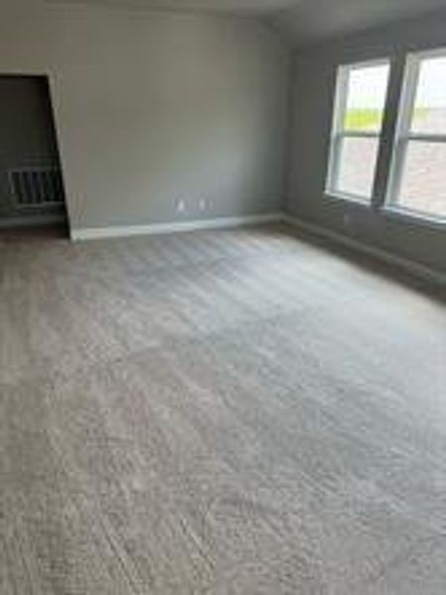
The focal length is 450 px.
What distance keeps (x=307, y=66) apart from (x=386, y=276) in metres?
3.08

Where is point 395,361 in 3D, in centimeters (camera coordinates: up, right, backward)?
(-43, 116, -304)

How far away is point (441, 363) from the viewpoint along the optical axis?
300 centimetres

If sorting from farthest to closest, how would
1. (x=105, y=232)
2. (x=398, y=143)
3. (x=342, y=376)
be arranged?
(x=105, y=232)
(x=398, y=143)
(x=342, y=376)

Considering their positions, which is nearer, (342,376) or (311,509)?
(311,509)

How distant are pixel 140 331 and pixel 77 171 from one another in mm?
2870

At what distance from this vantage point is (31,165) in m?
6.14

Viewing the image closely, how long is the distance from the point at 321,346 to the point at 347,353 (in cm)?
19

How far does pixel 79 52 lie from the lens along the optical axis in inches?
196

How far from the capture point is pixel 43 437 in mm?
2289

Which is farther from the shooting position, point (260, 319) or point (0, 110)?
point (0, 110)

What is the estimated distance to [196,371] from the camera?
2906 mm

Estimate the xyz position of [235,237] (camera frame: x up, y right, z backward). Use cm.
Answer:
(78, 17, -590)

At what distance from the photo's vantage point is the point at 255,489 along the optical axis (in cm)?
200

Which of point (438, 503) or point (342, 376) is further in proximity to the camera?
point (342, 376)

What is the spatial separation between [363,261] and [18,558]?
4.24 meters

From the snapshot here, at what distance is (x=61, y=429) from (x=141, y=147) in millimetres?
4135

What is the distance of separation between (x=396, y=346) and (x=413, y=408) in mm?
736

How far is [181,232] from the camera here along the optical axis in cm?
609

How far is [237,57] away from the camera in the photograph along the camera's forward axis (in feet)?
18.9

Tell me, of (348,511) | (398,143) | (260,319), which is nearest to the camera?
(348,511)

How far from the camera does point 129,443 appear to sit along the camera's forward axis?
7.41 feet

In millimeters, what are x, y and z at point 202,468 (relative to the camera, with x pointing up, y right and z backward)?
(-798, -97, -2111)
